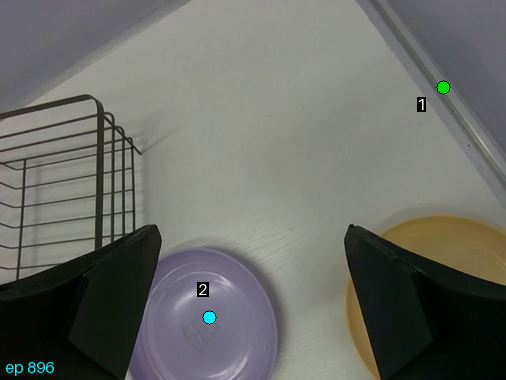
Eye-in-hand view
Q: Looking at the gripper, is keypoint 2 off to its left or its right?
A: Left!
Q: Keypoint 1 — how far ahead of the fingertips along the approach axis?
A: 26.4 centimeters forward.
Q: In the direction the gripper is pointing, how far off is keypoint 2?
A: I'd say 5.0 centimeters.
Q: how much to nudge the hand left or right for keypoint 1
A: Something like 23.7 centimeters right.
